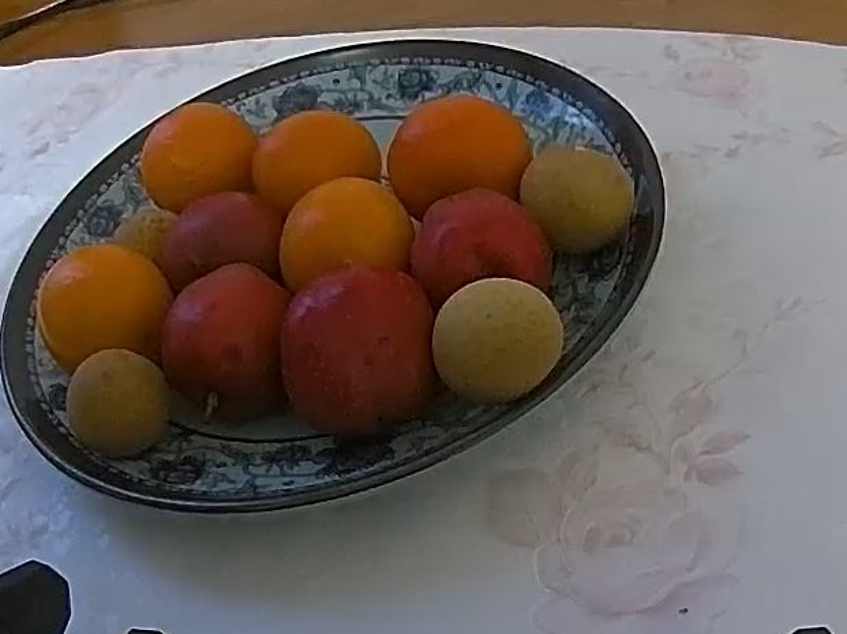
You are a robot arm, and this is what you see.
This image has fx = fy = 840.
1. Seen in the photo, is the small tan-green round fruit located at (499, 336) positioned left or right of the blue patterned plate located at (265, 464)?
Right.
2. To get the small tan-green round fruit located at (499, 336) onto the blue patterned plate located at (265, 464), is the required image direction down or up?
Down.
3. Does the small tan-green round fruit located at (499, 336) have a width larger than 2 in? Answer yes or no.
No.
